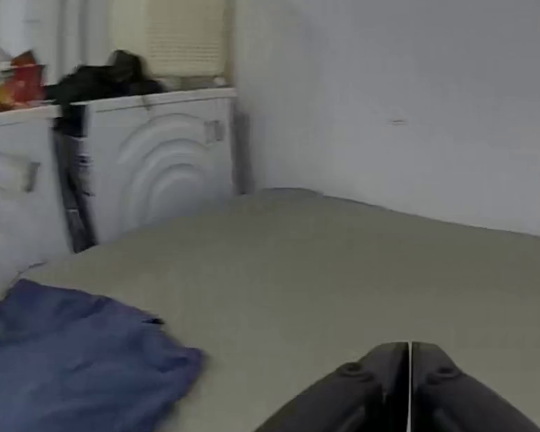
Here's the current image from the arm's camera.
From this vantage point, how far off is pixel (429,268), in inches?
roughly 30.3 inches
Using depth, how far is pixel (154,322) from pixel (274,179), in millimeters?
roughly 929 millimeters
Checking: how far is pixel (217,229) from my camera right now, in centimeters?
roughly 105.0 centimeters
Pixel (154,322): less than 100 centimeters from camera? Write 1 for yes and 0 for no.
1
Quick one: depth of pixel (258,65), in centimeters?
roughly 141.4 centimeters
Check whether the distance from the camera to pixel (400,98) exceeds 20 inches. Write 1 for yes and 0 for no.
1
